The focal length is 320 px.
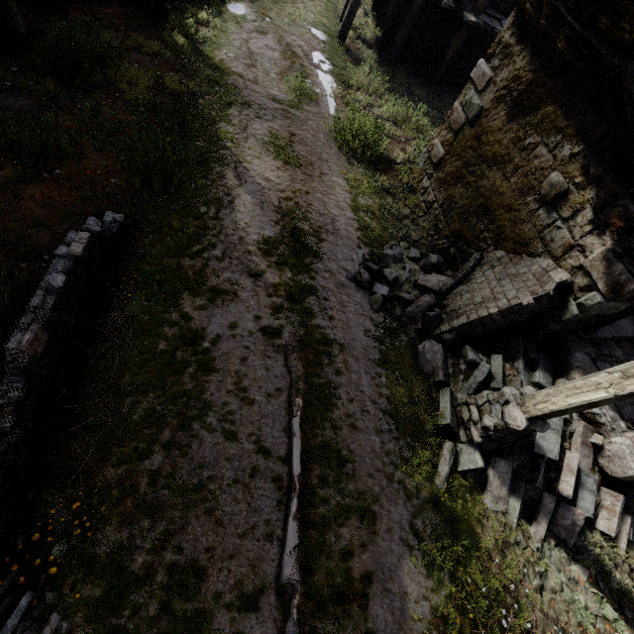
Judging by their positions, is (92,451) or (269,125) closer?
(92,451)

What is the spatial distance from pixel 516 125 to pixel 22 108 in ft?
32.0

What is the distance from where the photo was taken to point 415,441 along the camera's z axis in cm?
466

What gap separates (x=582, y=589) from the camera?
4.33 metres

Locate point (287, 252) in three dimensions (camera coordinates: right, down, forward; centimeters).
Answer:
(-56, -125, 612)

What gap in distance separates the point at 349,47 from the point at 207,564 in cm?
1884

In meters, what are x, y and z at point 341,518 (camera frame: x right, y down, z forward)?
(0.30, 2.47, 3.88)

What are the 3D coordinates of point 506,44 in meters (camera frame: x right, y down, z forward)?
(3.83, -5.51, 6.40)

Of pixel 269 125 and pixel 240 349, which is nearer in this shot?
pixel 240 349

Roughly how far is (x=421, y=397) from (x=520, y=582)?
2592mm

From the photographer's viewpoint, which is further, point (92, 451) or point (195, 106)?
point (195, 106)

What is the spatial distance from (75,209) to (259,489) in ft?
17.5

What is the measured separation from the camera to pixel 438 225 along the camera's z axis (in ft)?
26.8

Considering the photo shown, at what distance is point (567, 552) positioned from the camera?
459 cm

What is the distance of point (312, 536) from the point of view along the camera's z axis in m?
3.70

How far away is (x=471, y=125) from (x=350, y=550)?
852cm

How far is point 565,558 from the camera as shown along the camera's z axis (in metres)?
4.53

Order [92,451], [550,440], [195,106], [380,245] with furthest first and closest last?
[195,106] → [380,245] → [550,440] → [92,451]

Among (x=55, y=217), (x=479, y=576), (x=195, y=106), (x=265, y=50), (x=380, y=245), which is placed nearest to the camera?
(x=479, y=576)

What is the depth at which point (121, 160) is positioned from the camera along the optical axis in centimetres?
635

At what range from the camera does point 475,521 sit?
4430 mm

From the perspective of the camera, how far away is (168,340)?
4480 mm

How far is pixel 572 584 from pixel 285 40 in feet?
55.2
